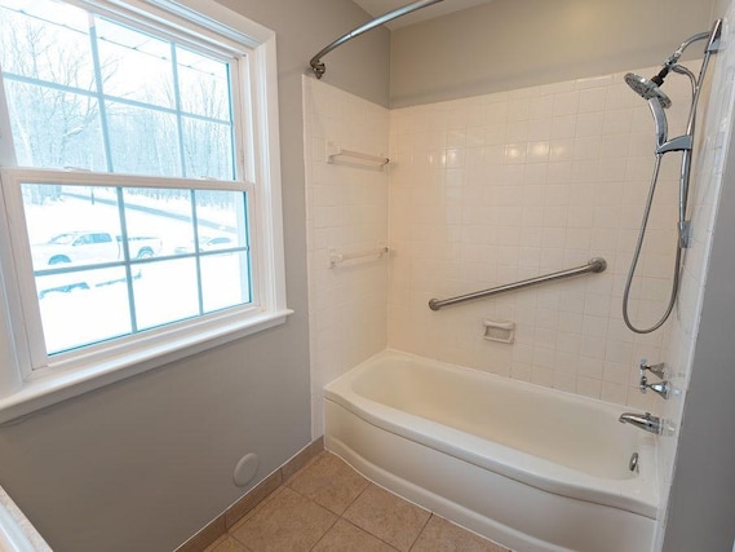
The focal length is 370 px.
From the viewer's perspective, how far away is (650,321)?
5.90 ft

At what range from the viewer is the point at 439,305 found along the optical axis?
235cm

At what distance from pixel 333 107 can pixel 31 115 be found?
4.11 ft

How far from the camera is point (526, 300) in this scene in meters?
2.11

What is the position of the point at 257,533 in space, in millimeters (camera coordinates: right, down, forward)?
(-472, 1106, 1588)

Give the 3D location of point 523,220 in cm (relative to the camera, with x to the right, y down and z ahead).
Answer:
(86, -30, 204)

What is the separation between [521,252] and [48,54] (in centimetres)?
211

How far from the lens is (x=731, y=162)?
897mm

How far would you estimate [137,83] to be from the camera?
4.11 ft

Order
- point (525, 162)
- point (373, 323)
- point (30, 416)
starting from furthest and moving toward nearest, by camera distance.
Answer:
point (373, 323), point (525, 162), point (30, 416)

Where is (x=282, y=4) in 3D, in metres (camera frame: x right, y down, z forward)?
(-0.37, -1.16, 1.58)

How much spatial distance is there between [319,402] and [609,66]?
2212 millimetres

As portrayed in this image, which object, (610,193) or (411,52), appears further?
(411,52)

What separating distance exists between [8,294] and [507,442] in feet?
7.53

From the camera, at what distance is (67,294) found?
3.74ft

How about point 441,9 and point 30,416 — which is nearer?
point 30,416

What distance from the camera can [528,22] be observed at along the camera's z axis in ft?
6.20

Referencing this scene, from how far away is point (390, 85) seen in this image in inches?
91.9

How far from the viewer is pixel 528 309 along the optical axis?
210cm

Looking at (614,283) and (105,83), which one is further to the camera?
(614,283)

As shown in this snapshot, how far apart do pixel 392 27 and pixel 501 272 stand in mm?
1614

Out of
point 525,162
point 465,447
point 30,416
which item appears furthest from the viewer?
point 525,162

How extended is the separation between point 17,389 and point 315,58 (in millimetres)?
1624
